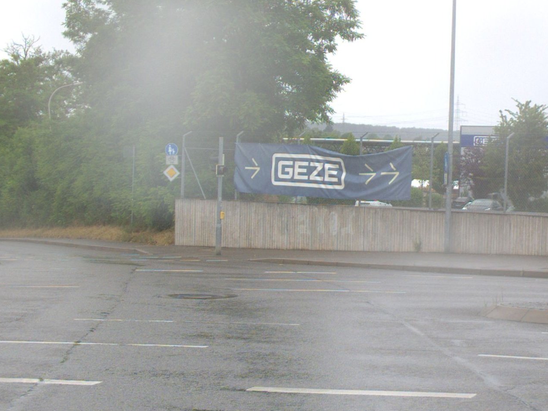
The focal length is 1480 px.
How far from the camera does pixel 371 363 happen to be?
45.6 ft

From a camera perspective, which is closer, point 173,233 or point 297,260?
point 297,260

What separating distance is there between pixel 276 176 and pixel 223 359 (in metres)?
30.3

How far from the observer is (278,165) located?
4446cm

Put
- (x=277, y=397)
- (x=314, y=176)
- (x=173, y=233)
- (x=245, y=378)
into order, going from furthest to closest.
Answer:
(x=173, y=233) → (x=314, y=176) → (x=245, y=378) → (x=277, y=397)

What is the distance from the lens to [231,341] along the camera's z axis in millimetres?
16359

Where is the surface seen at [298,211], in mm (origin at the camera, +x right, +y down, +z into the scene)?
(727, 182, 43824)

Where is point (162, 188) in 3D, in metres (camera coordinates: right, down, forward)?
(-4.01, -0.62, 53.33)

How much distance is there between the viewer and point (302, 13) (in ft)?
165

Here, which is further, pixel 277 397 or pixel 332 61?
pixel 332 61

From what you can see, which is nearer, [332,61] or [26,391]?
[26,391]

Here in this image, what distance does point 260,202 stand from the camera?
4488cm

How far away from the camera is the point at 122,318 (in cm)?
1925

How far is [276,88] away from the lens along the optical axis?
168ft

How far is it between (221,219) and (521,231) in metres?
11.3

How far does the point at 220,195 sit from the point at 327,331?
30.9 metres

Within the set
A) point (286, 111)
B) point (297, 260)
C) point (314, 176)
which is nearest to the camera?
point (297, 260)

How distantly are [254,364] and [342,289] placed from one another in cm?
1261

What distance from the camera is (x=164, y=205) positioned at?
52.1m

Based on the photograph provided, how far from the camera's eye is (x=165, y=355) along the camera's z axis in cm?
1478

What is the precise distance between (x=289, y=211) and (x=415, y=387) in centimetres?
3210

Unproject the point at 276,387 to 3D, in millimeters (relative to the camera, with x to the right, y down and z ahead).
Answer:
(23, 1495, 12234)

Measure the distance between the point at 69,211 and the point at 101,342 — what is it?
57013 millimetres
